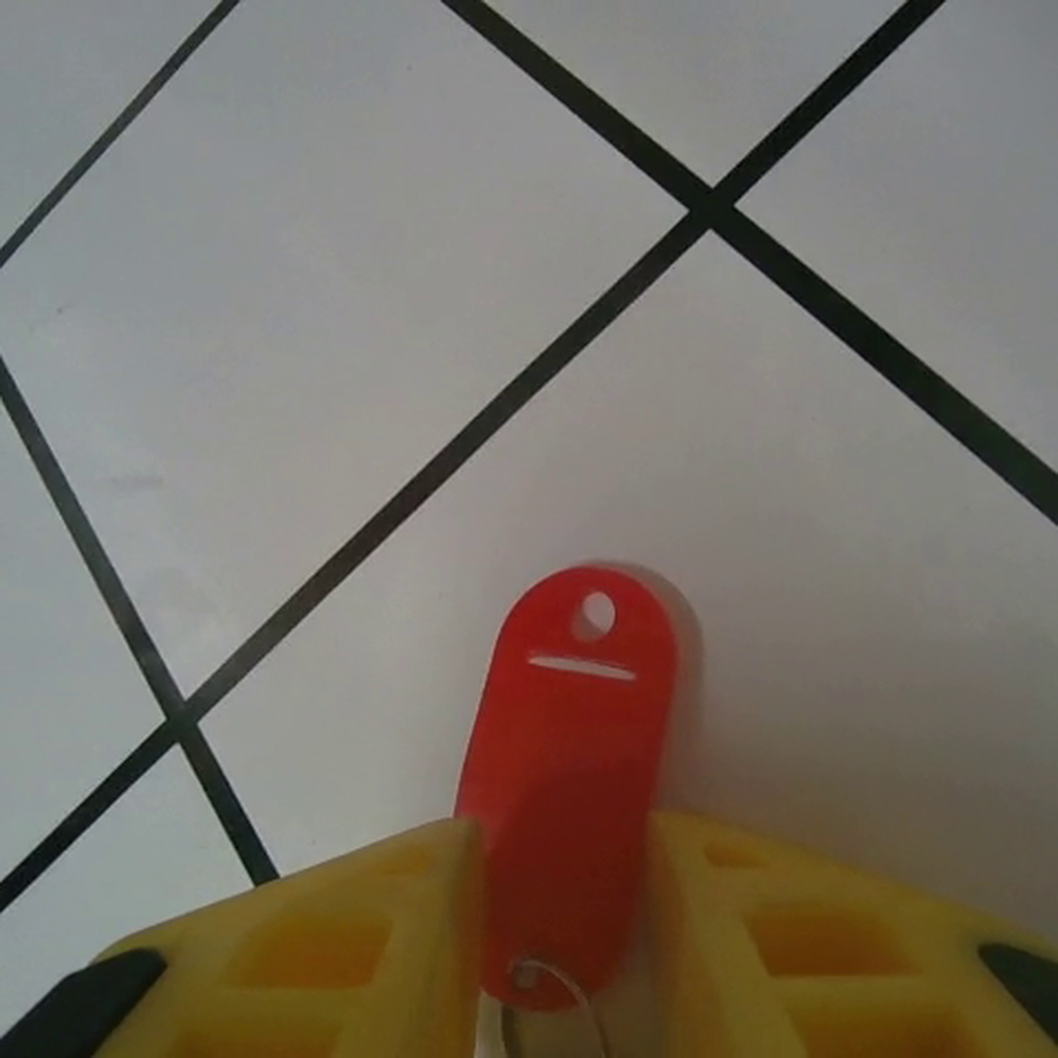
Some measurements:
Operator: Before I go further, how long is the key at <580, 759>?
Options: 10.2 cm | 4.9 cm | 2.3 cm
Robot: 4.9 cm
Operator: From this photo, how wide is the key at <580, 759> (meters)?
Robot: 0.022 m.
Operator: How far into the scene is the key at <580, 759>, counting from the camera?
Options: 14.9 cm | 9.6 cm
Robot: 9.6 cm
